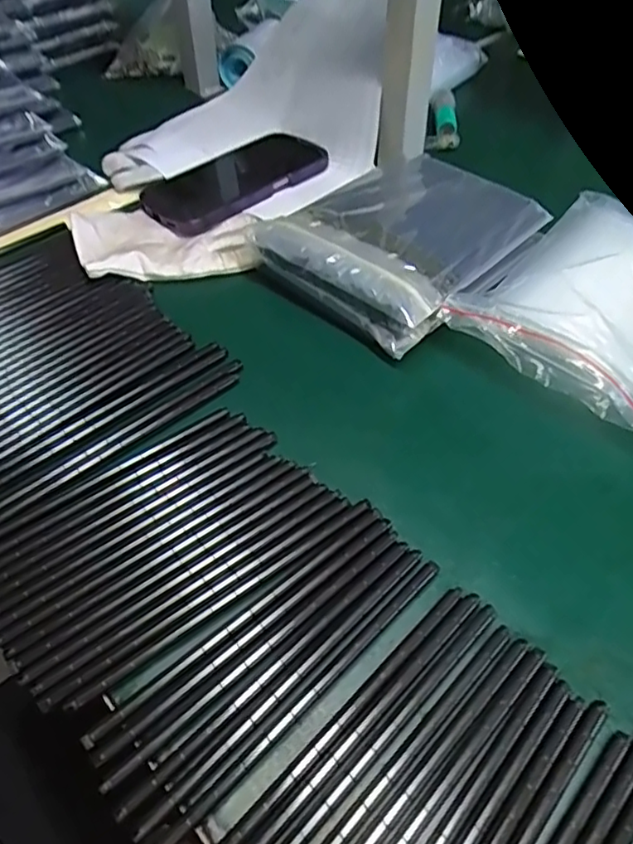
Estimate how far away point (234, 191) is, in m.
0.536
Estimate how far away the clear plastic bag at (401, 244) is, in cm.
46.3
